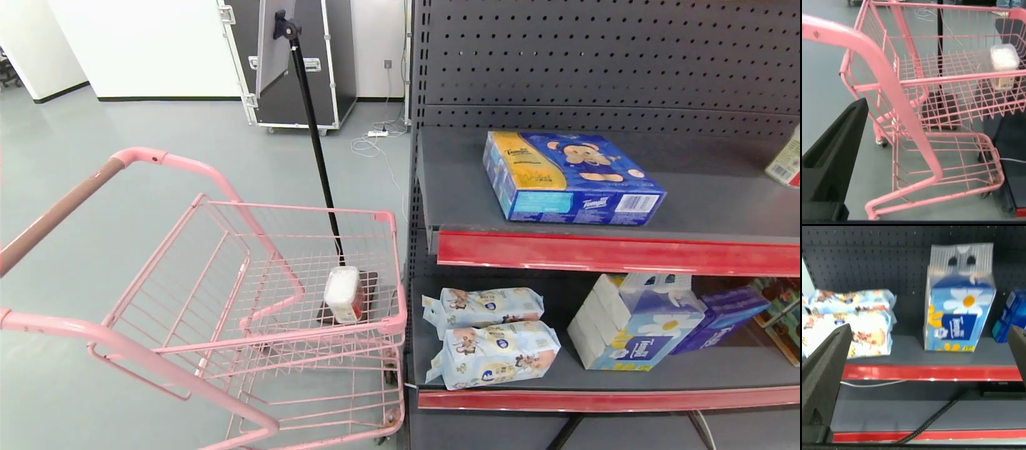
From the camera's point of view, which is nearer: pixel (938, 164) or the pack at pixel (1005, 61)? Answer: The pack at pixel (1005, 61).
Pixel (807, 83) further away than pixel (1025, 42)? Answer: Yes.
how far away is the pack at pixel (1005, 61) from pixel (811, 99)
No need to be exact. Answer: ~1.4 m.
distance from camera to pixel (811, 99)? No need to be exact. Answer: ~1.5 m.
how far pixel (1025, 42) from pixel (938, 164)
No need to be exact. Answer: ~0.4 m.
Pixel (804, 112) is how far from the camera? No need to be exact. Answer: ~1.4 m.
i need the depth for pixel (834, 79)
No need to be exact. Answer: ~1.6 m.
